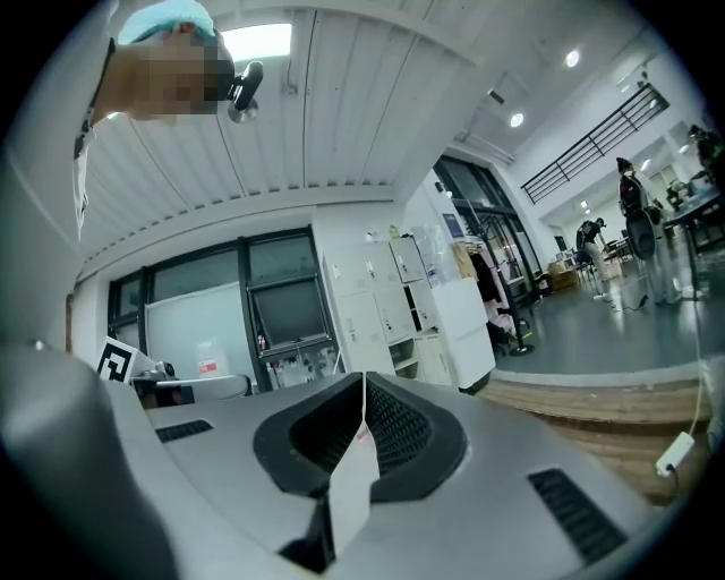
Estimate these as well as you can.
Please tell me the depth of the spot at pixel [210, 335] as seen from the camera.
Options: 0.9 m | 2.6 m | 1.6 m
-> 1.6 m
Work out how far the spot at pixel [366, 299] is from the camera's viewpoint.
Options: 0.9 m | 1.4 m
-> 1.4 m
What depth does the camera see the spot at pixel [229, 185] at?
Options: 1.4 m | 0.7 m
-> 1.4 m
